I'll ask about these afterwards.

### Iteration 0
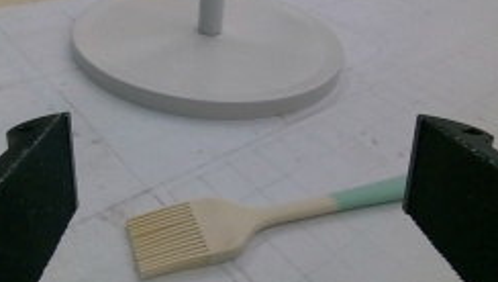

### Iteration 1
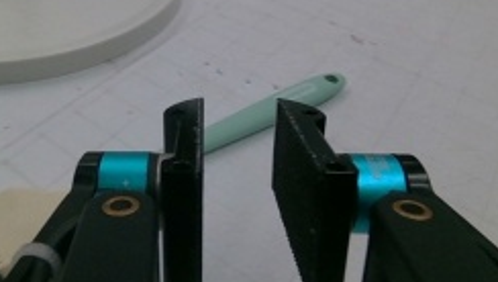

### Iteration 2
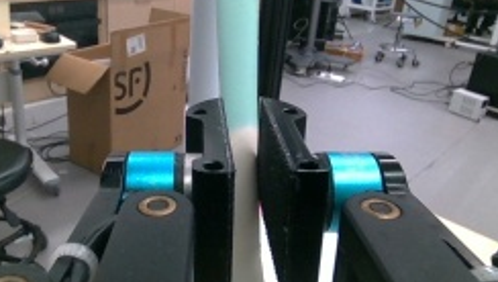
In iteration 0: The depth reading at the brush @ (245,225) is 20 centimetres.
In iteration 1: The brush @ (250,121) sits 20 centimetres from the camera.
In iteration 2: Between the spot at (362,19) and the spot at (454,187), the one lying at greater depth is the spot at (362,19).
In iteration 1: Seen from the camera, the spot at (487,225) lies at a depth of 18 centimetres.
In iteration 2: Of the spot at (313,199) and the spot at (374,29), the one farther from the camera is the spot at (374,29).
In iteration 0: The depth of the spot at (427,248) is 21 centimetres.
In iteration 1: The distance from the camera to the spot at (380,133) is 21 centimetres.
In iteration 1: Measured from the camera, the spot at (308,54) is 25 centimetres away.
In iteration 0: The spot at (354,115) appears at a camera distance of 30 centimetres.
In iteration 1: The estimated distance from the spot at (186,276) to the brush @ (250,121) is 13 centimetres.
